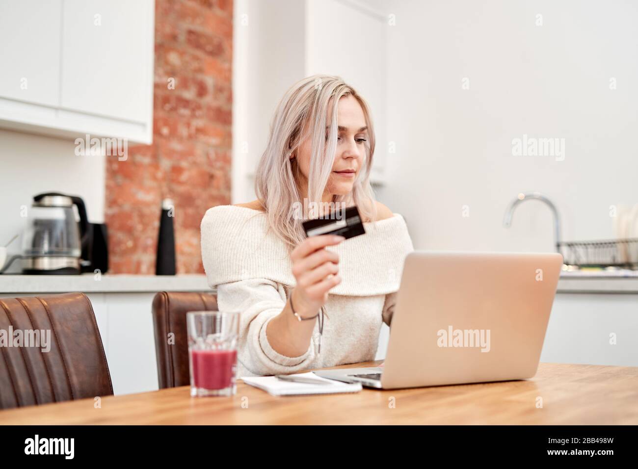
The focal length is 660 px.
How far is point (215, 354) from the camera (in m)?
0.860
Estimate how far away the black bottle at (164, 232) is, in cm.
277.0
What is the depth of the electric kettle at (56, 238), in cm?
241.8
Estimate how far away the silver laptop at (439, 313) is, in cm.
97.1
